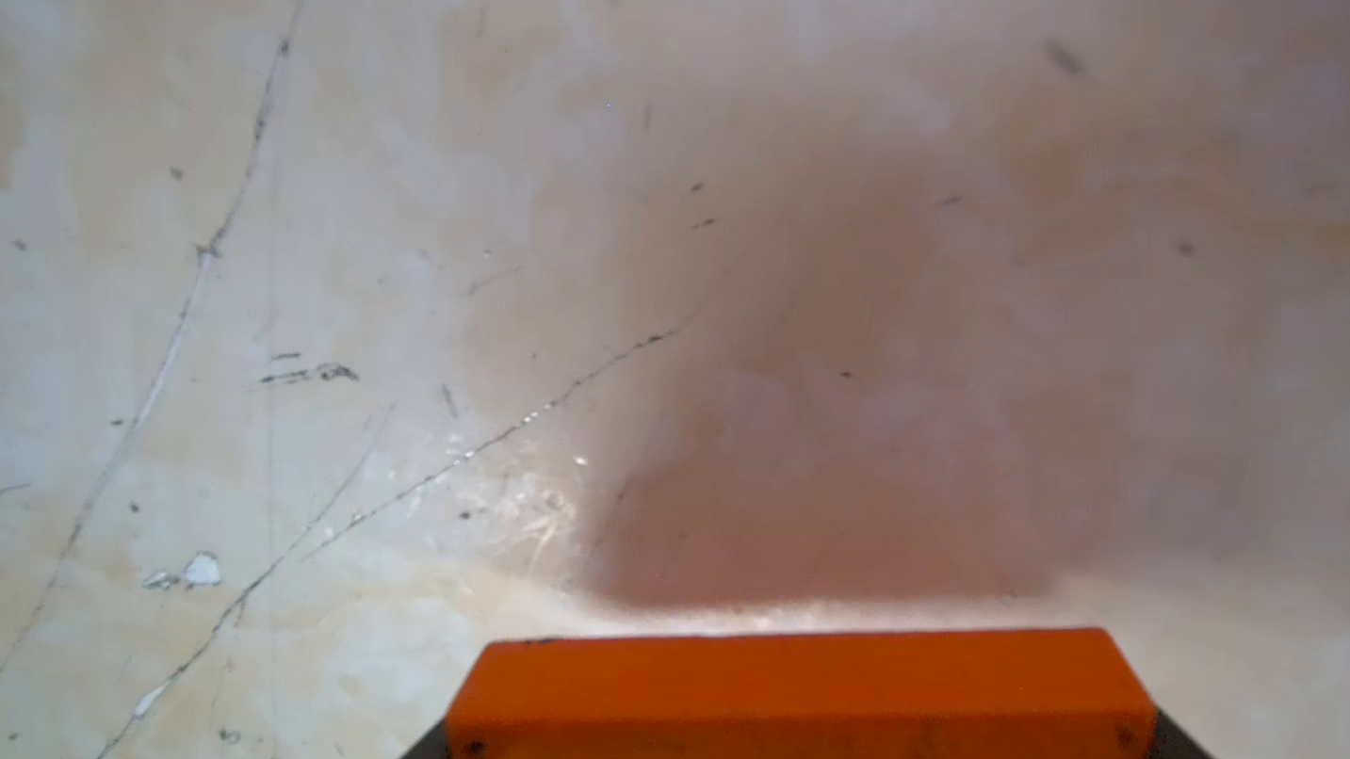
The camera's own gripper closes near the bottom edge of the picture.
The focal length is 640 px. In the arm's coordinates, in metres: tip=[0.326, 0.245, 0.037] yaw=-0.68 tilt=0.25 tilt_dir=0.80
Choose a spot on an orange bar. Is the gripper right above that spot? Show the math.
Orange bar: at (799, 756)
Where the gripper would land: (773, 747)
Gap right in the image ≈ 0.004 m
Gap up in the image ≈ 0.007 m
Image right, in the arm's axes = (cos(yaw), sin(yaw)) = (cos(-0.68), sin(-0.68)) = (0.778, -0.629)
Image up, in the arm's axes = (-sin(yaw), cos(yaw)) = (0.629, 0.778)
Move = gap right × image right + gap up × image up = 0.004 × (0.778, -0.629) + 0.007 × (0.629, 0.778) = (0.008, 0.003) m
New position = tip + move = (0.326, 0.245) + (0.008, 0.003) = (0.334, 0.248) m
Distance to move = √(0.008² + 0.003²) = 0.009 m
Lined up (within 0.02 m)? 0.009 < 0.02, so yes
